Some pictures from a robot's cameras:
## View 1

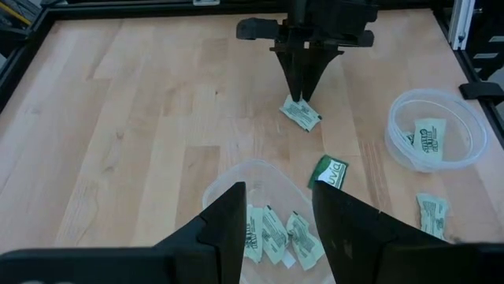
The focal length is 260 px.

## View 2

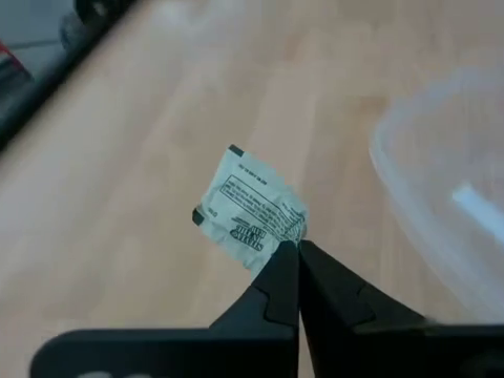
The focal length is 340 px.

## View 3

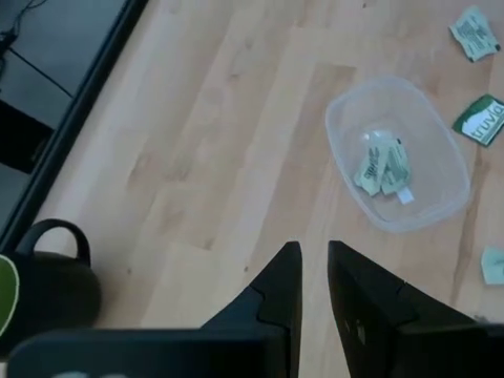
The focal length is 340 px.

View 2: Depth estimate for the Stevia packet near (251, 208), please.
123 millimetres

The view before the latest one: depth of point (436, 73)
244 millimetres

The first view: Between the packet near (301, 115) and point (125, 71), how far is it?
300 millimetres

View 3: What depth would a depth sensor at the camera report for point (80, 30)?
1924 millimetres

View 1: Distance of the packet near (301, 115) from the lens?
362 millimetres

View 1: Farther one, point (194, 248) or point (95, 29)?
Point (95, 29)

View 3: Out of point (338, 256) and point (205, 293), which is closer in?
Point (338, 256)

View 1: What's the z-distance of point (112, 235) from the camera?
298 millimetres

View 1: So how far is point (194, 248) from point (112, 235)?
302 millimetres

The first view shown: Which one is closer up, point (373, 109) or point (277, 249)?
Point (277, 249)

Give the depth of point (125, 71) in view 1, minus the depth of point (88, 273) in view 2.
207 millimetres

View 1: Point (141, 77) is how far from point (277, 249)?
337 millimetres

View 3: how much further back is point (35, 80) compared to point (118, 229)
1480 millimetres

